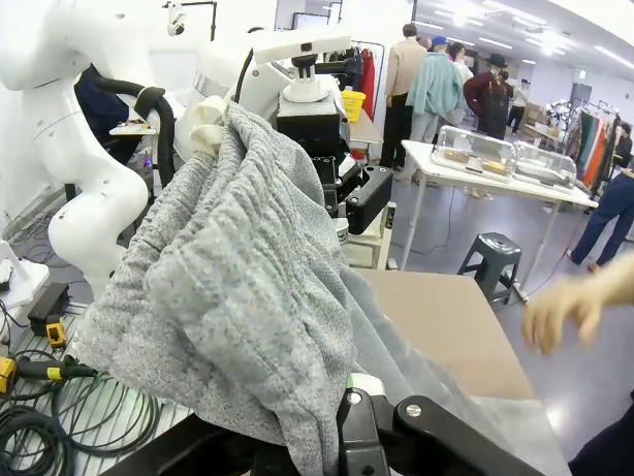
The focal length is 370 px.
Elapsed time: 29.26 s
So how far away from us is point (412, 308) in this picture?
2.6 feet
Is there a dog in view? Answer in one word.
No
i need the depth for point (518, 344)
6.4 feet
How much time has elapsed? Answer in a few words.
29.26 s
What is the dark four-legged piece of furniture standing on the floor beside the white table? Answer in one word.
Stool
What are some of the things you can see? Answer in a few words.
Grey cloth, robot arm, stool, table, people
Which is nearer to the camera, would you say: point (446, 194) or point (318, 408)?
point (318, 408)
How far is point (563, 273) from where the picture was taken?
8.9 feet
